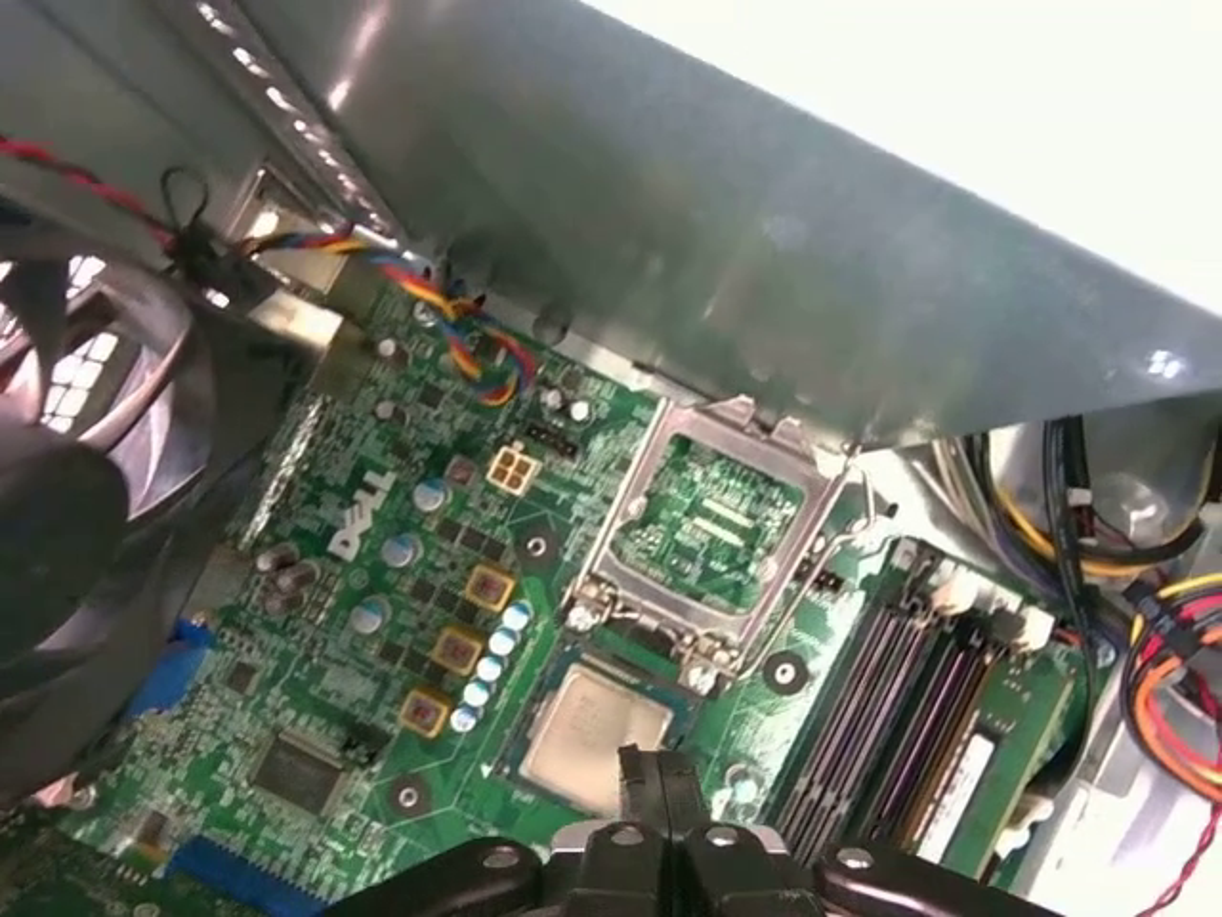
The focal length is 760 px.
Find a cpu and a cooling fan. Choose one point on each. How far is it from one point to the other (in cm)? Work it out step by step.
Cpu: pixel (594, 734), depth ≈ 19.6 cm
Cooling fan: pixel (77, 480), depth ≈ 10.9 cm
Offset in the image plane ≈ 10.0 cm
Depth offset = 19.6 - 10.9 = 8.7 cm
Straight-line distance = √(offset in the image plane² + depth offset²) = √(10.0² + 8.7²) = 13.3 cm
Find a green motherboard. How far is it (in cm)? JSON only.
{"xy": [365, 633], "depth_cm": 20.3}
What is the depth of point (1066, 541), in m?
0.191
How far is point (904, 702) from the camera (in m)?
0.201
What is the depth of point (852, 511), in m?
0.208
